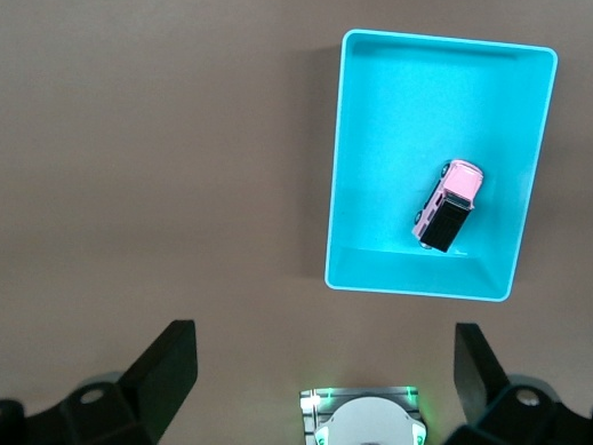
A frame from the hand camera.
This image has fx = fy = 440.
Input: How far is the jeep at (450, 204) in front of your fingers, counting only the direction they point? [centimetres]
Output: The jeep at (450, 204) is 41.9 cm ahead.
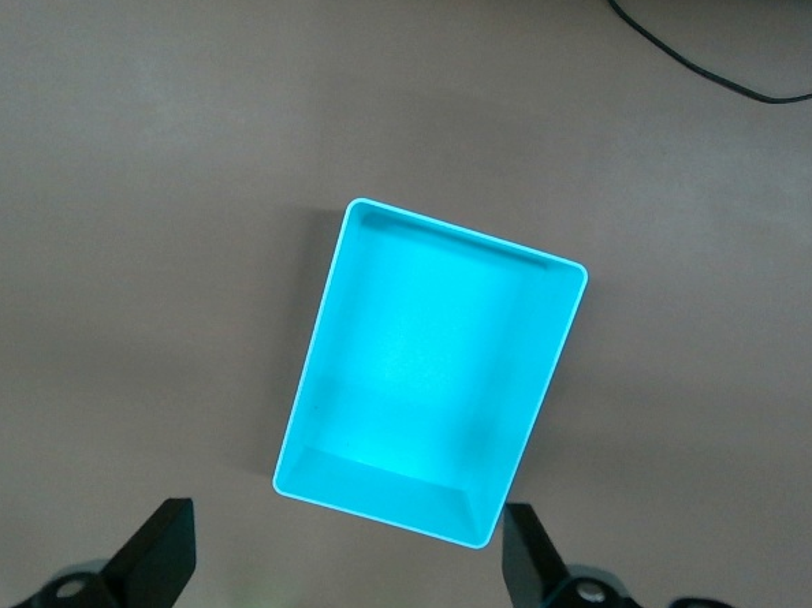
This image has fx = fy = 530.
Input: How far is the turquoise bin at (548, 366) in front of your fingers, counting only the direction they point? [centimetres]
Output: The turquoise bin at (548, 366) is 35.6 cm ahead.
